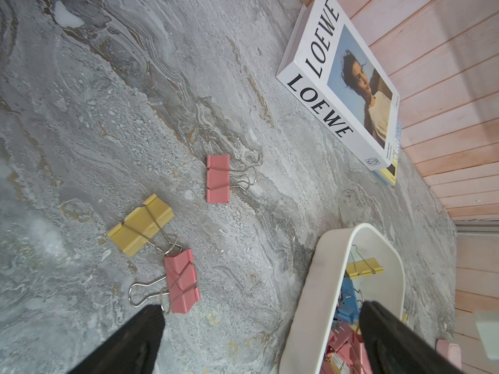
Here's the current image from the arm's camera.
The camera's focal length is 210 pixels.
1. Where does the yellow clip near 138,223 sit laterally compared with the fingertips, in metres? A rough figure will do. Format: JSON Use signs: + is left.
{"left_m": 0.11}
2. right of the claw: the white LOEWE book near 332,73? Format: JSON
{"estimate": true}
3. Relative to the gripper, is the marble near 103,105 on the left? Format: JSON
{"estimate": true}
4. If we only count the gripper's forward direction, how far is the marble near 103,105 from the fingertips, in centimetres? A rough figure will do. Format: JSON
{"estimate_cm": 14}
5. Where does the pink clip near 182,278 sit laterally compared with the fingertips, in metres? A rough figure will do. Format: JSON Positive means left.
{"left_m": 0.07}
